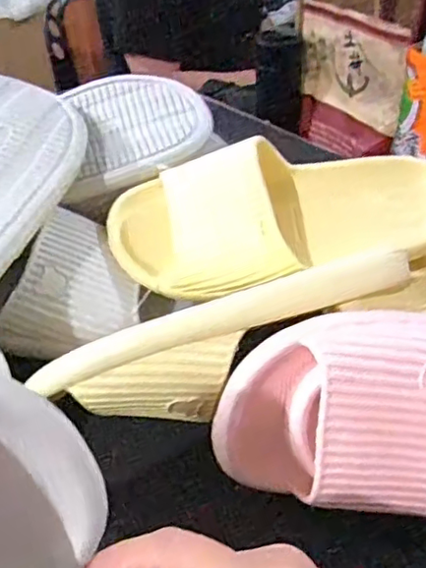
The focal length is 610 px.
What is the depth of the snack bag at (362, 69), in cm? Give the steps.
Edge pixels: (354, 10), (354, 157)
Real span ≈ 18.5 cm
Span in pixels = 157 − 10 = 147 px
Depth = focal length × real span ÷ span in pixels = 610 × 18.5 ÷ 147 = 76.8 cm
